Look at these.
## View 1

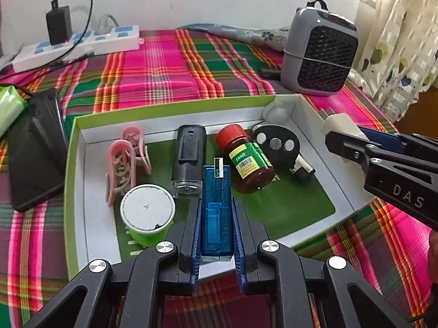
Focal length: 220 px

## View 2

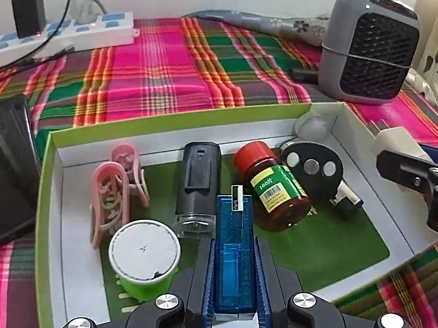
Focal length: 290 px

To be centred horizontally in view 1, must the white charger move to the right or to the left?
left
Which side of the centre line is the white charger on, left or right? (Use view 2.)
right
